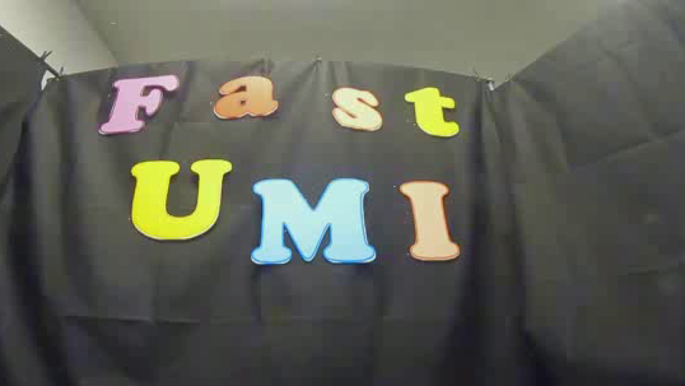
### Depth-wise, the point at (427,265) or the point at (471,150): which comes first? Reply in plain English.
The point at (427,265), I think.

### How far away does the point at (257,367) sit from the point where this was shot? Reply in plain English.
Looks like 1.00 m.

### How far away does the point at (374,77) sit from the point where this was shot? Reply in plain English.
About 1.53 m from the camera.

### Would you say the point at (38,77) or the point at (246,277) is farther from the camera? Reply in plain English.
Probably the point at (38,77).

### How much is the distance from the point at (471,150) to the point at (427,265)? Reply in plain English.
Straight line: 0.51 m.

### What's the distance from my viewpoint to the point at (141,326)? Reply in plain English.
About 0.98 m.

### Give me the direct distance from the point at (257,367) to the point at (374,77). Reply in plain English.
They're about 1.21 m apart.

